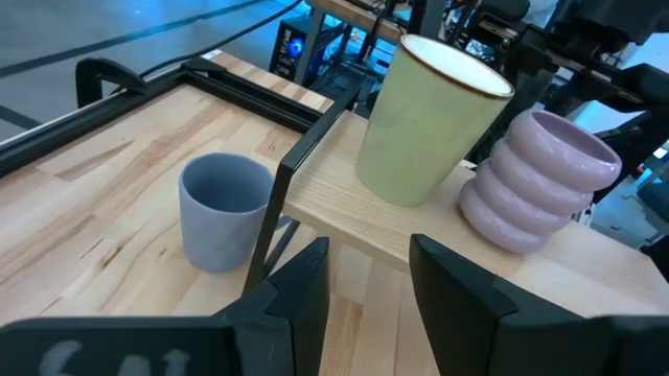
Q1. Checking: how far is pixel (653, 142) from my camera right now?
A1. 49 centimetres

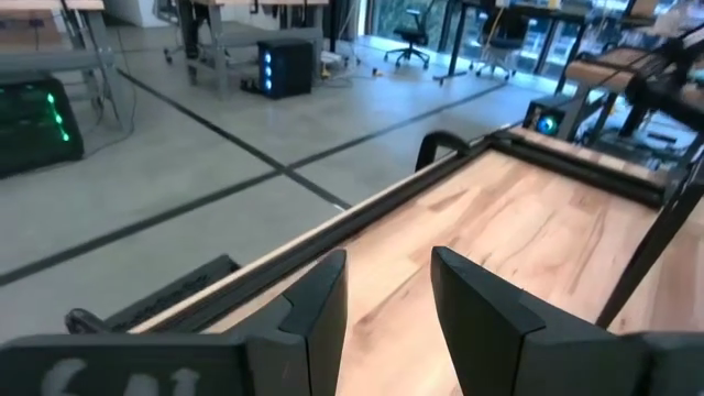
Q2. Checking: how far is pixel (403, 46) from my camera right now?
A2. 523 centimetres

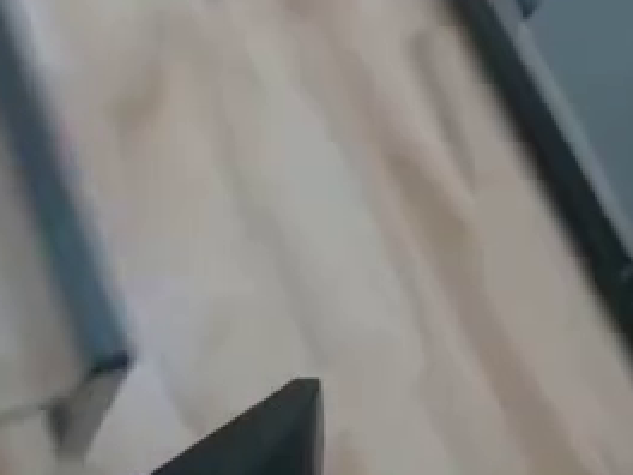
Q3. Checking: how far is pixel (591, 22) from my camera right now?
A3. 174 centimetres

